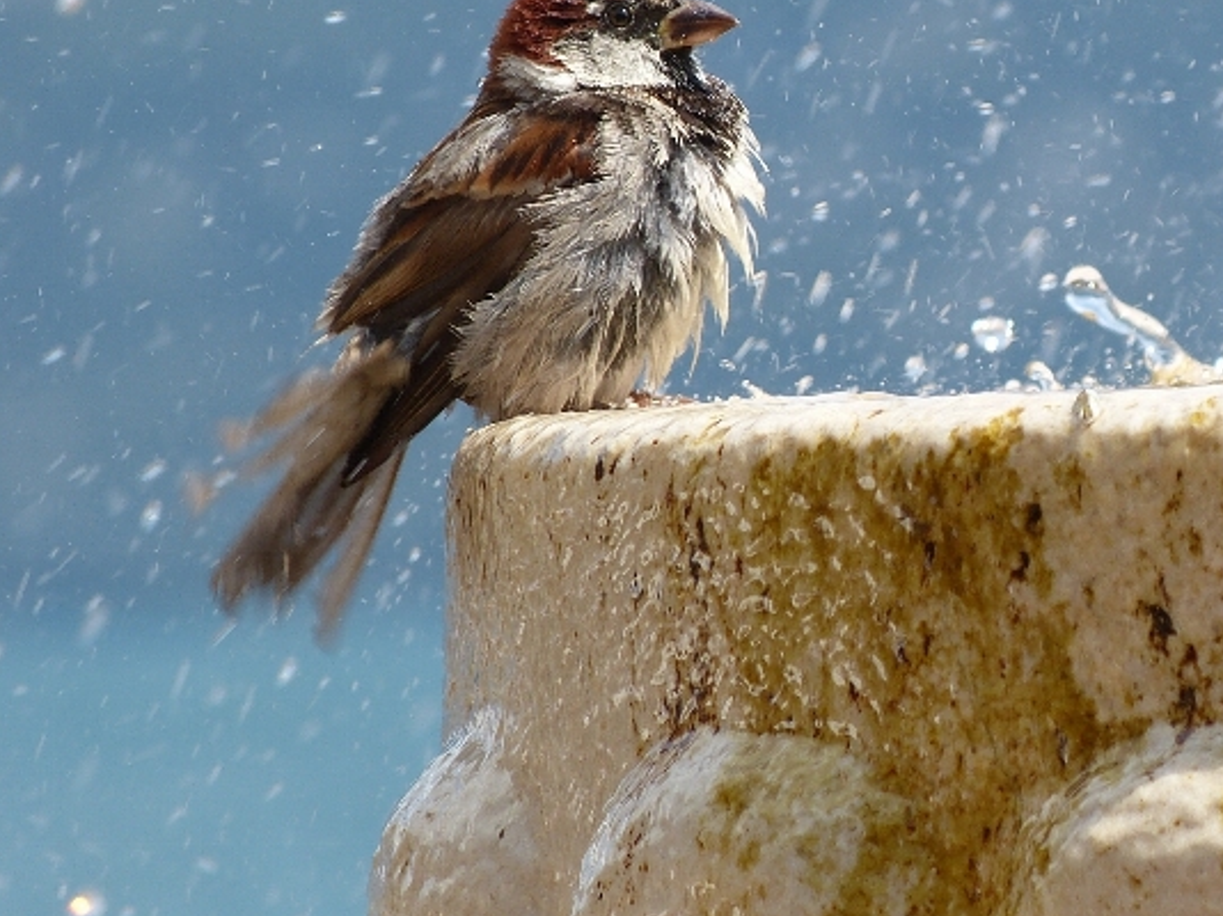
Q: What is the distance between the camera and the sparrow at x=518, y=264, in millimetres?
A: 451 mm.
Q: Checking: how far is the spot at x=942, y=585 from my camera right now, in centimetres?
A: 29.8 cm.
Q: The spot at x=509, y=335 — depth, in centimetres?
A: 44.7 cm.
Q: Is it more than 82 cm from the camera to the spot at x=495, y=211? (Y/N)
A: N.
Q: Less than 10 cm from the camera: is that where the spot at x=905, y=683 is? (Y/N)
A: N.
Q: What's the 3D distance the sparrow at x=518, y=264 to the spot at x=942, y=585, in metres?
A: 0.171 m.
